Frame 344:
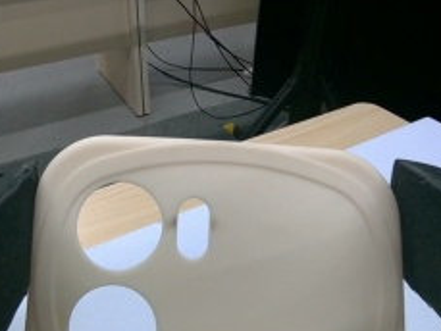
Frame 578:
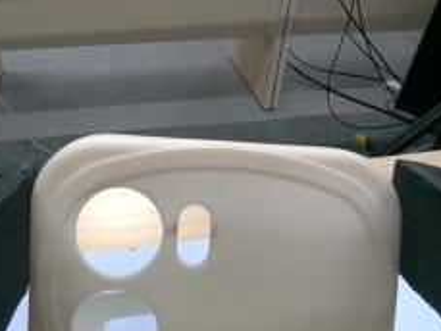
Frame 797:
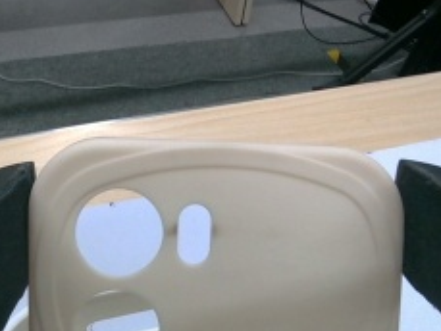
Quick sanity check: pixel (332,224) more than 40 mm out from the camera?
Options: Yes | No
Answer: Yes
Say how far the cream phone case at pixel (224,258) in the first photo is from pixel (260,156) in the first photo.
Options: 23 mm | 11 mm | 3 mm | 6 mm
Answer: 23 mm
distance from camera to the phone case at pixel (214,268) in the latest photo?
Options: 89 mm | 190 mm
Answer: 89 mm
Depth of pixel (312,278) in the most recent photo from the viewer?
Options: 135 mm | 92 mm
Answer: 92 mm
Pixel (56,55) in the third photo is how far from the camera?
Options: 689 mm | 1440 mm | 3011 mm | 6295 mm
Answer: 1440 mm
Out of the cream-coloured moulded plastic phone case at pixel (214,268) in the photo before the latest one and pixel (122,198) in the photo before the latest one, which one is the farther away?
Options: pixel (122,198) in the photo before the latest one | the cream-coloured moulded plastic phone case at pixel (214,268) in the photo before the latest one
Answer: pixel (122,198) in the photo before the latest one
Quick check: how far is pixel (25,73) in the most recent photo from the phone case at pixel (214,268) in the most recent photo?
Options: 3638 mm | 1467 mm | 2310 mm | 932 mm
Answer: 1467 mm
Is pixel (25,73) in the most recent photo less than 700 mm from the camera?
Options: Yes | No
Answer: No
